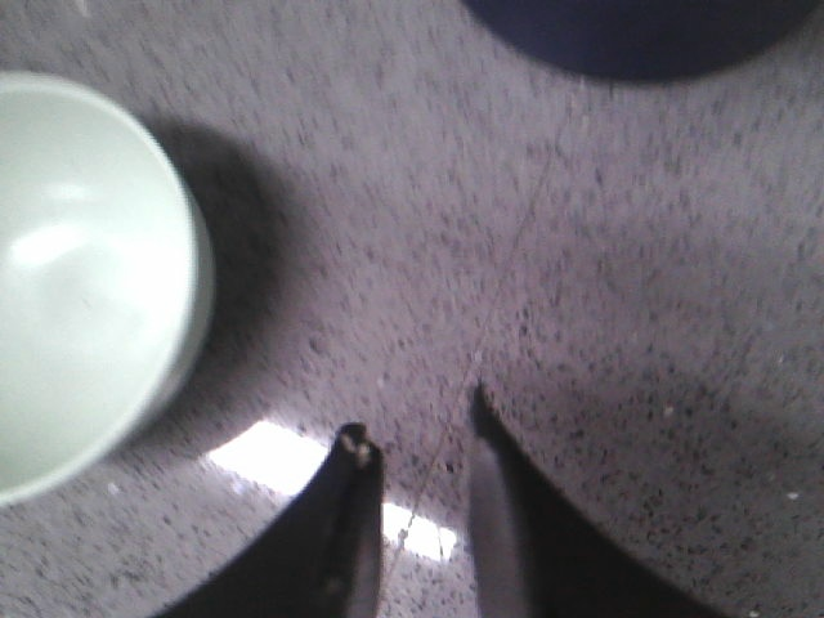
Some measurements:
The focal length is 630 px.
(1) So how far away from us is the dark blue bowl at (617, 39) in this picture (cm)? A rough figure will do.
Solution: 21 cm
